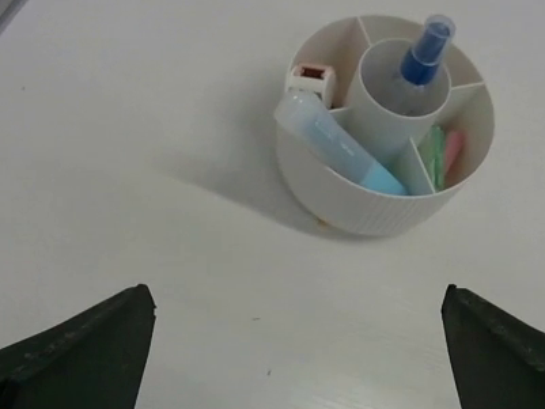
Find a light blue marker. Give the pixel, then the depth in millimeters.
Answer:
(349,152), 328 millimeters

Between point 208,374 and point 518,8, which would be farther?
point 518,8

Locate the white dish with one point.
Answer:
[343, 200]

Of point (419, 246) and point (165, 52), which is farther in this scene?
point (165, 52)

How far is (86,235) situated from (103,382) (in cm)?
29.4

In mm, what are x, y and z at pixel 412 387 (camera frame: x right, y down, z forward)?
(101, 132, 369)

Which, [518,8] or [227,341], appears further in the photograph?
[518,8]

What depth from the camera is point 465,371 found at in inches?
4.86

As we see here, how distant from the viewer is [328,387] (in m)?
0.36

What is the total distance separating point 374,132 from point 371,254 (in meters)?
0.11

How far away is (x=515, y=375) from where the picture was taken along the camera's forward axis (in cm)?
9.1

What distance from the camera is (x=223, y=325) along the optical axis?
37.6cm

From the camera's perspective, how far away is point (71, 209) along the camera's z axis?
1.323 ft

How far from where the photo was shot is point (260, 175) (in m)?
0.43

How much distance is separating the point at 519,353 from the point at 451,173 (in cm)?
32.1

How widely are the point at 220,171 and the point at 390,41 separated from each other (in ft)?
0.54

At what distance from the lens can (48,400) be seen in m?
0.10

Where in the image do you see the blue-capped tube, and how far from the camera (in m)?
(428,48), 0.308 m

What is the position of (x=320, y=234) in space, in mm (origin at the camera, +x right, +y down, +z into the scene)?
(37, 23, 413)

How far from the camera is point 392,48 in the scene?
1.140 ft
